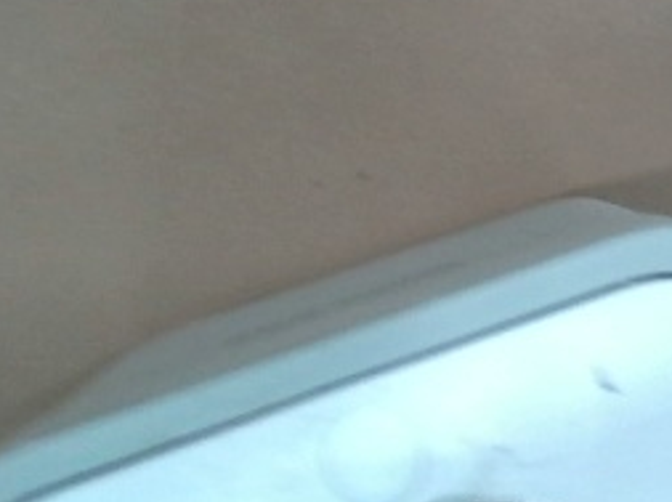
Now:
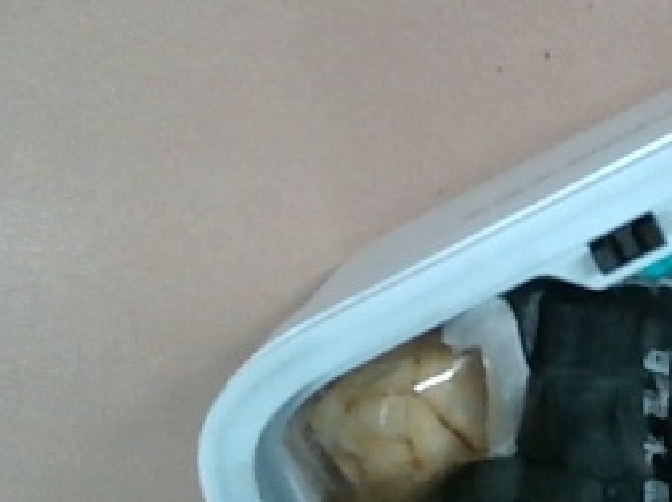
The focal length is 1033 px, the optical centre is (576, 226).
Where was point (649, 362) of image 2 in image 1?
moved
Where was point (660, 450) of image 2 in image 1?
moved
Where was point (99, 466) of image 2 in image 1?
out of view
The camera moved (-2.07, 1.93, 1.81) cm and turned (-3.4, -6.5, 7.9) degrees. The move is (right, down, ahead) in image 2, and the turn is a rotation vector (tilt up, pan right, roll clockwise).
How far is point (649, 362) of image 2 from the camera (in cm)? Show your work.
Same point in image 1: it moved, so can't triangulate
Depth by eye ≈ 14.9 cm
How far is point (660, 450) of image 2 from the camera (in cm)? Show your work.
Same point in image 1: it moved, so can't triangulate
Depth by eye ≈ 14.9 cm
